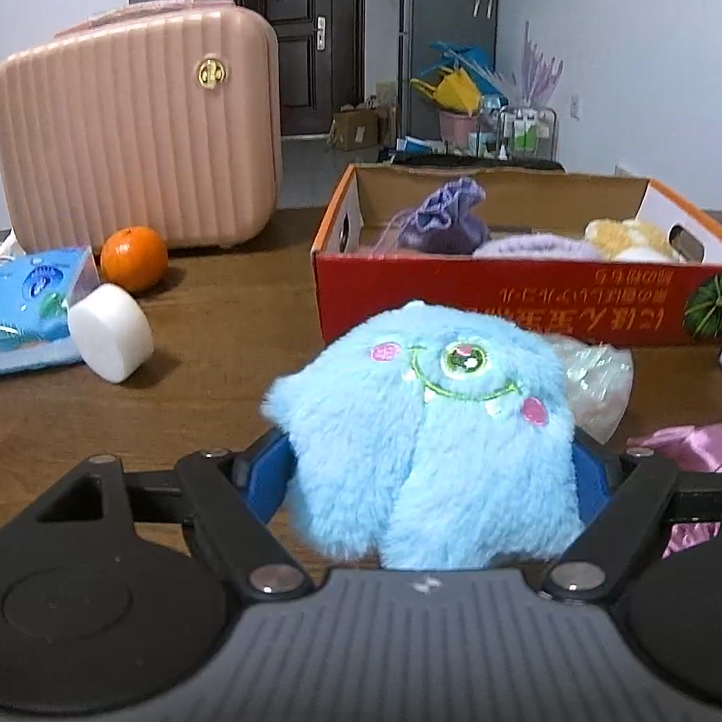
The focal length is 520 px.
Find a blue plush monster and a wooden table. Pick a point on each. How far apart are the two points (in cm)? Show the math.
Blue plush monster: at (424, 426), depth: about 12.4 cm
Wooden table: at (211, 391), depth: about 30.2 cm
Gap in the image plane: about 13.9 cm
Depth gap = 30.2 - 12.4 = 17.8 cm
Total distance = sqrt(gap in the image plane^2 + depth gap^2) = sqrt(13.9^2 + 17.8^2) = 22.6 cm
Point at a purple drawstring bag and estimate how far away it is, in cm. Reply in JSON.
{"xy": [443, 219], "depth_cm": 35.8}
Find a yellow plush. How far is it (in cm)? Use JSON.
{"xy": [628, 239], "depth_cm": 39.2}
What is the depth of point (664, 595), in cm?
5.2
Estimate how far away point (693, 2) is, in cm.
101.4
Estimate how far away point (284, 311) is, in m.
0.39
